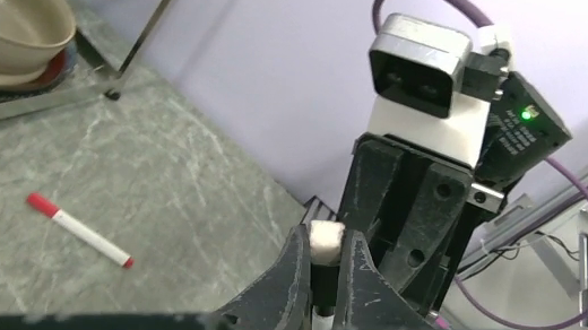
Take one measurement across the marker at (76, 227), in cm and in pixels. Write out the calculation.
True span: about 12.5 cm
Endpoints: (28, 195), (131, 265)
Apparent span = sqrt((131 - 28)^2 + (265 - 195)^2) = 125 px
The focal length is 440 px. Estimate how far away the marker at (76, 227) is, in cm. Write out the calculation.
Depth = focal length * true span / apparent span = 440 * 12.5 / 125 = 44.0 cm
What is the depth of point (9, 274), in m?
0.399
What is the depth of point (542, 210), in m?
0.792
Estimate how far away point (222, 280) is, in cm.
57.9
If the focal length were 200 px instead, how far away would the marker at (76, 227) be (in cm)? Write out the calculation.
Depth = focal length * true span / apparent span = 200 * 12.5 / 125 = 20.0 cm
